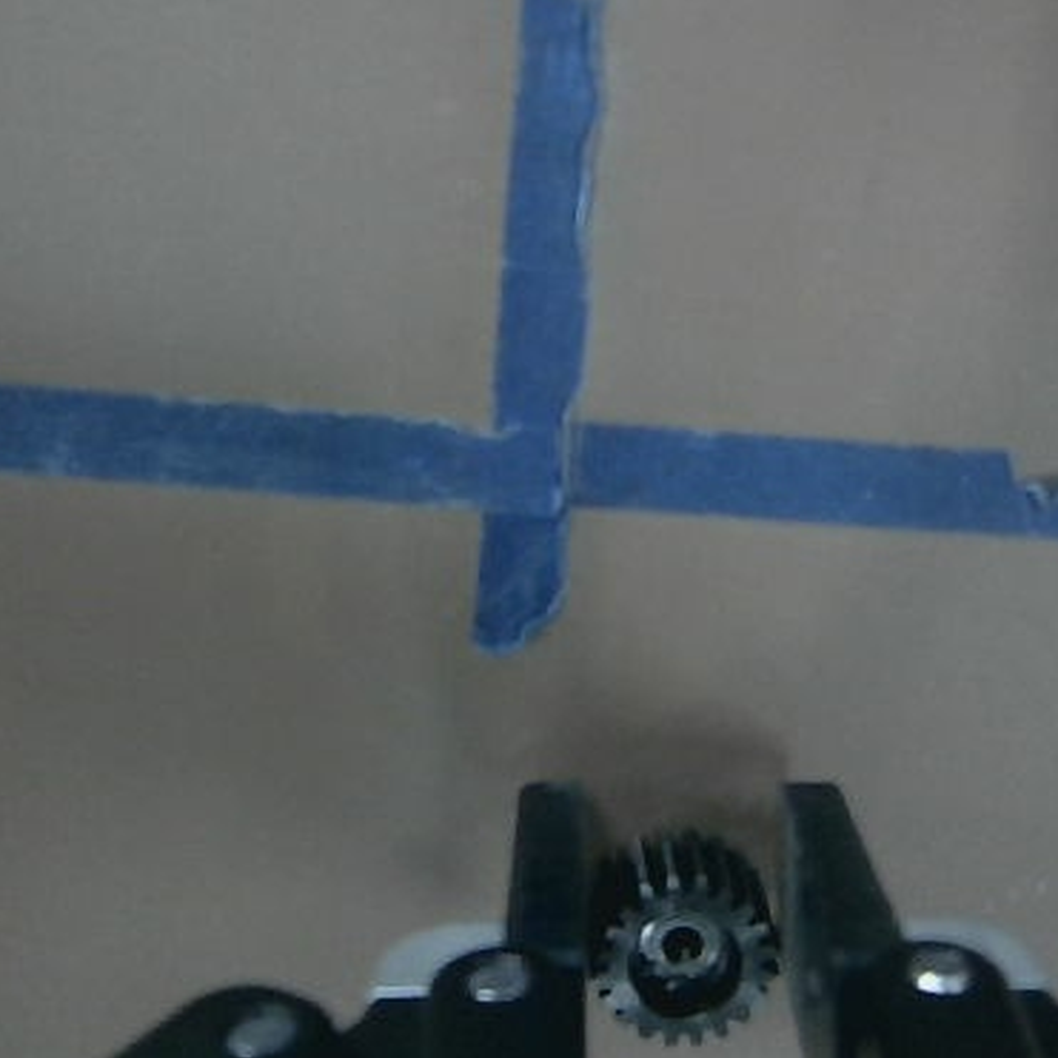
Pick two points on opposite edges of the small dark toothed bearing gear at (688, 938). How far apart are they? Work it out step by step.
Physical size ≈ 1.7 cm
Edges: (594, 938), (774, 938)
Size in the image = 774 - 594 = 180 px
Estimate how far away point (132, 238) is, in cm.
14.3
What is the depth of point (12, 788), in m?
0.155
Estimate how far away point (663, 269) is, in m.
0.146
